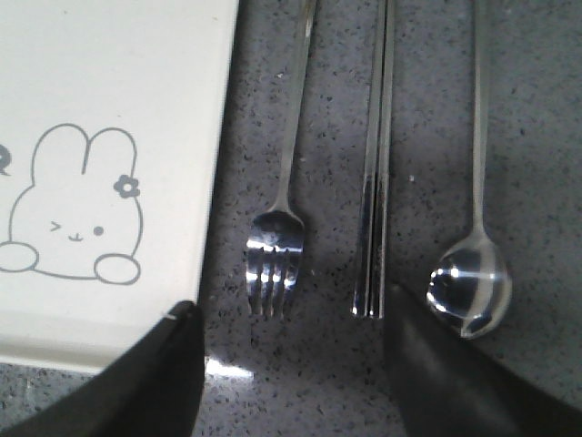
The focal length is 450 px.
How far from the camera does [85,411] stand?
2.69 inches

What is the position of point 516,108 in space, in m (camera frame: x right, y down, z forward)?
(0.111, -0.048, 0.220)

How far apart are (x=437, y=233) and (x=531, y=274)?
0.046 metres

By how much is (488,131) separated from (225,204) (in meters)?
0.132

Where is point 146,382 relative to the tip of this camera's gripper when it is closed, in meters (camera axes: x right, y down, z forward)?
(-0.027, -0.002, -0.040)

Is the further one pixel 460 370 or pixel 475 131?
pixel 475 131

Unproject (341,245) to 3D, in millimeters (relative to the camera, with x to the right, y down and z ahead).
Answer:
(25, 18, 210)

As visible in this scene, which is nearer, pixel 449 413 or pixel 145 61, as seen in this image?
pixel 449 413

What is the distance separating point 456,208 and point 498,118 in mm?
49

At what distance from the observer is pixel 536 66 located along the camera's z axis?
22.3 cm

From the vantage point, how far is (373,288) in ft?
0.673

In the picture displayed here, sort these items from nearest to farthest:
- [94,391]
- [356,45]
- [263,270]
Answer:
[94,391]
[263,270]
[356,45]

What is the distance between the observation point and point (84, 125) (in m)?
0.213

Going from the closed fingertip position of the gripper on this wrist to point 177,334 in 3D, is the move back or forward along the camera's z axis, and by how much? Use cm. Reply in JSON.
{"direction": "back", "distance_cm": 2.4}

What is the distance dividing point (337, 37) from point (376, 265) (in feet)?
0.373

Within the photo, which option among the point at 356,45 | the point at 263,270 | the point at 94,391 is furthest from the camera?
the point at 356,45

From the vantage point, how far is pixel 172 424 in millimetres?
87

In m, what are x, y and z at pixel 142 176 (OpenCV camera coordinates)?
(-0.068, -0.015, 0.210)

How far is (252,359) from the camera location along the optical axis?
0.202 metres

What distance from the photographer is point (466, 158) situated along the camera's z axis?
216 millimetres

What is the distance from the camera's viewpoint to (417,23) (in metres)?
0.226

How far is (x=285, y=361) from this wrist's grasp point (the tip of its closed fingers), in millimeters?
94

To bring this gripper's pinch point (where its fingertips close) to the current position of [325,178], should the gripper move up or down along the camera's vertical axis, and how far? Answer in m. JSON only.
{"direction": "up", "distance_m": 0.046}

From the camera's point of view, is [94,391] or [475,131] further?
[475,131]

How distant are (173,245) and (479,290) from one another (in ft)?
0.465

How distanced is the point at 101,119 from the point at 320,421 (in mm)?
171

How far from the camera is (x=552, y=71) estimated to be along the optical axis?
0.732 ft
